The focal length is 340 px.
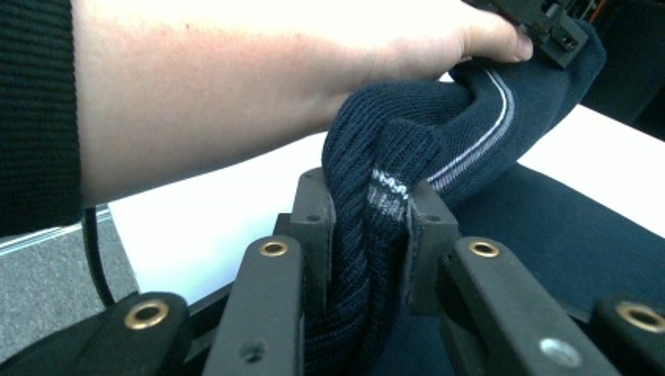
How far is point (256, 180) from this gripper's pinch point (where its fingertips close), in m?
0.180

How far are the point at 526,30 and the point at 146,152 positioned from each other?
224 mm

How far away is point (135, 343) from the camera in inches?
2.05

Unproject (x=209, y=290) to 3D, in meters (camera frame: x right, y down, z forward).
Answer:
(-0.073, 0.061, 0.204)

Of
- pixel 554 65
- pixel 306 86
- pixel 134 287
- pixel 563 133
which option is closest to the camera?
pixel 306 86

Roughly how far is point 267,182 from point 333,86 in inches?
5.98

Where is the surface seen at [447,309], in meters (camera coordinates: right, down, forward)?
(0.027, 0.028, 0.078)

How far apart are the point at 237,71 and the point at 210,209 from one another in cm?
16.0

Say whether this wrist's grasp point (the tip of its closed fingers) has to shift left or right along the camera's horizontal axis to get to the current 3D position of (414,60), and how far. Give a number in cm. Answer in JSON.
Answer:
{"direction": "right", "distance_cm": 3.0}

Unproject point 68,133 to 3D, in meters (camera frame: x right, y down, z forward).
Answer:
(-0.072, -0.015, 0.092)

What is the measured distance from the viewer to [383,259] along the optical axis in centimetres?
9.4

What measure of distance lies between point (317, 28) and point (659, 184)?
387 mm

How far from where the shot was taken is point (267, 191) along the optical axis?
0.270 m

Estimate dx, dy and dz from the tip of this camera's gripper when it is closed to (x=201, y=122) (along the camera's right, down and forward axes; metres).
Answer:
(-0.053, -0.031, 0.002)

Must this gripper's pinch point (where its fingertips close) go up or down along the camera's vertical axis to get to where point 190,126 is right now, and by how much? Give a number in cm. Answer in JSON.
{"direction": "up", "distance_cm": 2.9}

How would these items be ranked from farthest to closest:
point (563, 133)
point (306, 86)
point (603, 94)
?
point (603, 94), point (563, 133), point (306, 86)

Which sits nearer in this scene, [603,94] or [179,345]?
[179,345]

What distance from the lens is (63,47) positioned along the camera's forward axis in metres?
0.086

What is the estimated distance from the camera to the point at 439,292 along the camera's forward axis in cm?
8.3

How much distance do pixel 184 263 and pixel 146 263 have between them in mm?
23

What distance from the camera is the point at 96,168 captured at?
104mm

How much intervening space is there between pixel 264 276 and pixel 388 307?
0.045m

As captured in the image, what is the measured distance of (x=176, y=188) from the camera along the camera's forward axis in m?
0.264

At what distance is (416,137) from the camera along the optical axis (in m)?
0.099

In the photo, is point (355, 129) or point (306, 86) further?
point (306, 86)

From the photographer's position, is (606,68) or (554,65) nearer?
(554,65)

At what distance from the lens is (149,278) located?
0.680 ft
